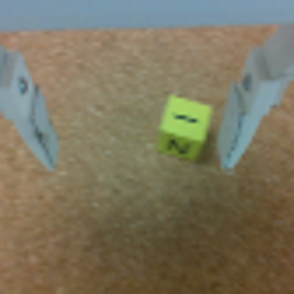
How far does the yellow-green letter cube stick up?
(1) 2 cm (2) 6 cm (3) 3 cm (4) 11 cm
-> (3)
